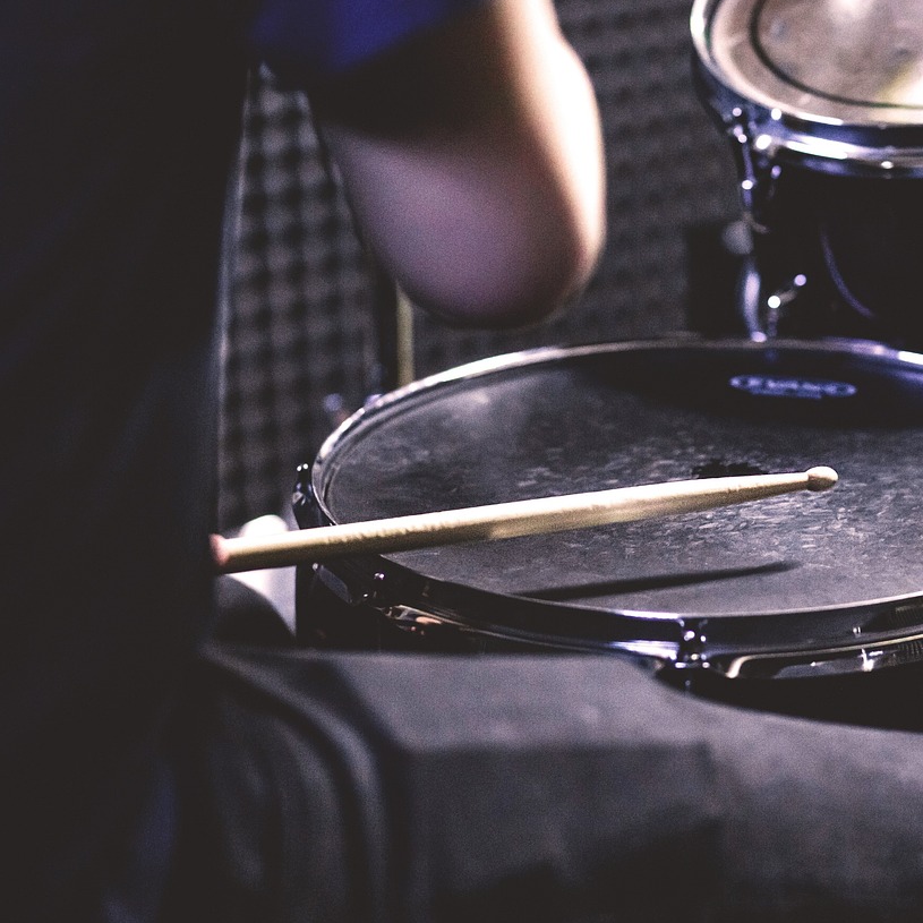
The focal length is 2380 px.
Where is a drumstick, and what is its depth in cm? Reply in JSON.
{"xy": [507, 519], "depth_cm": 102.2}
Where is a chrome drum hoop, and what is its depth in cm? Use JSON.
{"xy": [725, 629], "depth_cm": 98.3}
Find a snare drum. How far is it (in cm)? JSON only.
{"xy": [776, 582], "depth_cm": 103.1}
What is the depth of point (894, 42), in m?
1.421
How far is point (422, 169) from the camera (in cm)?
82.6
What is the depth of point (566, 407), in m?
1.227
